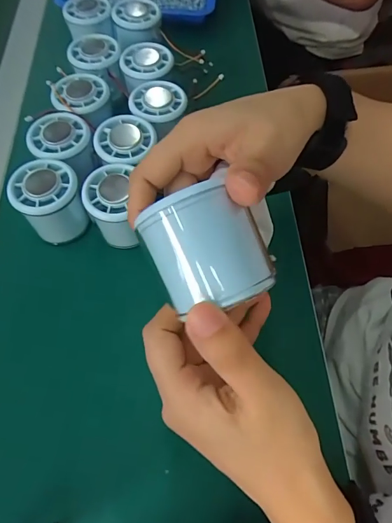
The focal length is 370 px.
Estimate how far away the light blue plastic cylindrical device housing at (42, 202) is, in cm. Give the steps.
Endpoints: (21, 165), (83, 233)
Real size ≈ 8.3 cm
Size in the image = √((83 − 21)² + (233 − 165)²) = 92 px
Depth = focal length × real size / size in the image = 370 × 8.3 / 92 = 33.4 cm
